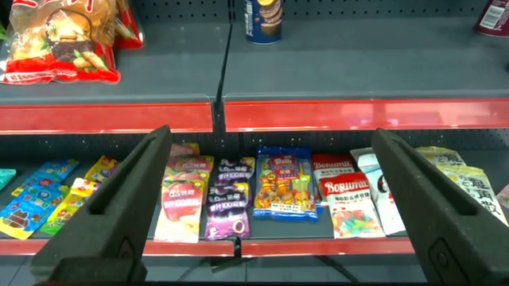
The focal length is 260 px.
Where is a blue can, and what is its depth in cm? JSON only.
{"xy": [258, 28], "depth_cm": 44.6}
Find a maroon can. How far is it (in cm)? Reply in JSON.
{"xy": [491, 26], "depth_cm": 46.9}
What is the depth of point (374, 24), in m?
0.525
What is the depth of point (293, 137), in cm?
77.8
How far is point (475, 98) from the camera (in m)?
0.335
